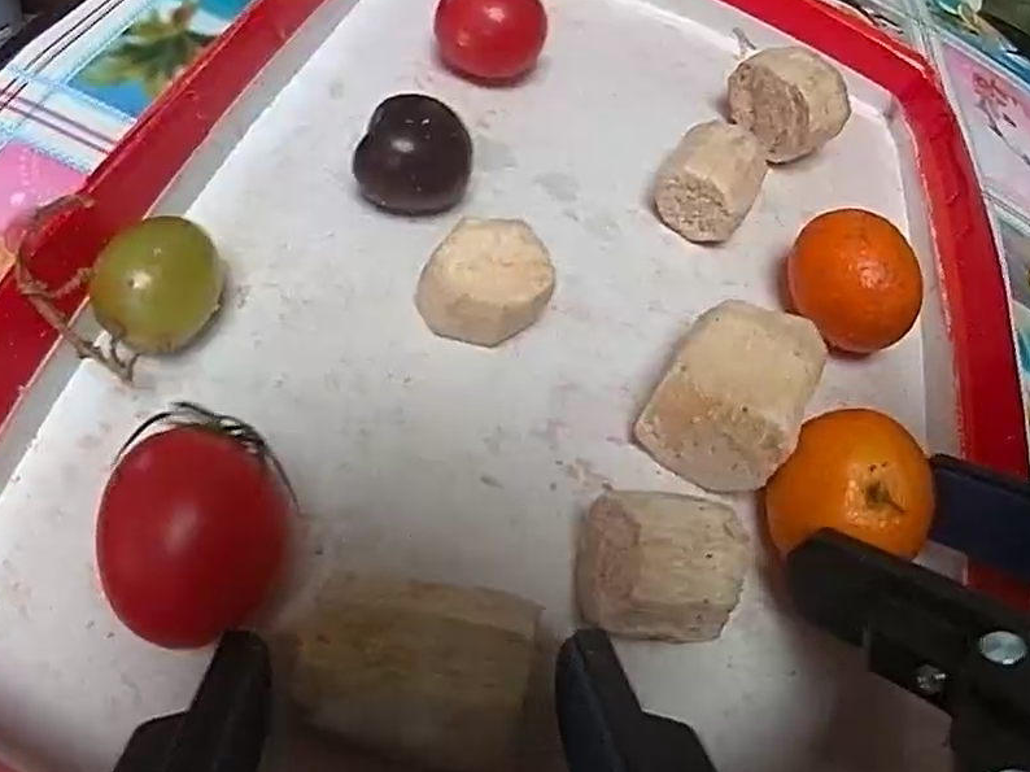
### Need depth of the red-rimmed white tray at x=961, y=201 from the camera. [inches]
7.3 inches

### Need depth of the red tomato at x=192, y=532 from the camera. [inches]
4.3 inches

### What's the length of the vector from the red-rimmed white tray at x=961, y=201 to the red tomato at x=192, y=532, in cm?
22.5 centimetres

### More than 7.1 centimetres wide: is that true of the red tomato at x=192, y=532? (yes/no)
no

